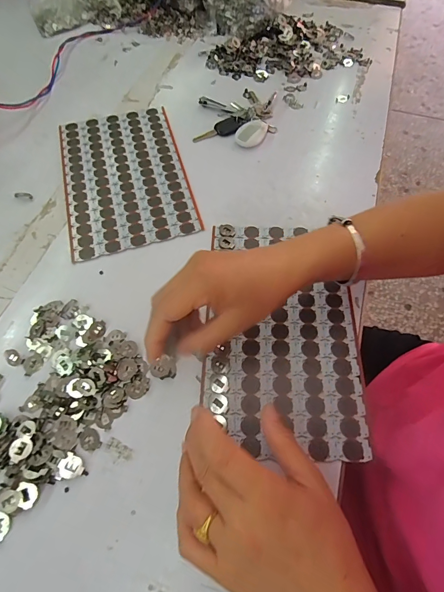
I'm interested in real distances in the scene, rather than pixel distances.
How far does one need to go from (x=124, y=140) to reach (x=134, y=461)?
1.368 feet

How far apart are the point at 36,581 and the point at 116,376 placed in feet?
0.504

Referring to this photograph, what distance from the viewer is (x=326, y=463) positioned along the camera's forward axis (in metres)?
0.305

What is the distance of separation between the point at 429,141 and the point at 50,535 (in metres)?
1.870

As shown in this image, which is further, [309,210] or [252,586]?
[309,210]

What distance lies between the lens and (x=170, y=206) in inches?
17.19

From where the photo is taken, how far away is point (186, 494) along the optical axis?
10.06 inches

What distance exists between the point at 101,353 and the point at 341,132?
444mm

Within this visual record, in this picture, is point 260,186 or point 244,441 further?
point 260,186

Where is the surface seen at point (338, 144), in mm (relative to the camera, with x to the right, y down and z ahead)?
(172, -223, 477)

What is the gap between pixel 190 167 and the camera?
1.507 feet

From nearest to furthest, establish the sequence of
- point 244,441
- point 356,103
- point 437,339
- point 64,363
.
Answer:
point 244,441
point 64,363
point 356,103
point 437,339

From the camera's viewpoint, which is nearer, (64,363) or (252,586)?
(252,586)

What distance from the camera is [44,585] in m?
0.282

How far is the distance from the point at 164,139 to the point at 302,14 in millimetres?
453

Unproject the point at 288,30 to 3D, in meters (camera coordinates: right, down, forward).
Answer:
(0.124, -0.491, 0.591)

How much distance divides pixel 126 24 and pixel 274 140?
0.417 meters

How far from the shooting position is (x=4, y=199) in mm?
454

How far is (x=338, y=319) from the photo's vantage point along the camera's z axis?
0.360 m

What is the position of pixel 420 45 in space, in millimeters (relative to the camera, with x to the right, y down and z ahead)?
(1129, -1427, 1782)

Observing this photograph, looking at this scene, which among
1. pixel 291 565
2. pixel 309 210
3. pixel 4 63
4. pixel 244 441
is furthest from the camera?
pixel 4 63

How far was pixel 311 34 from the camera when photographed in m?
0.599

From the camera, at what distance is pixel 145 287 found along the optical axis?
0.392 metres
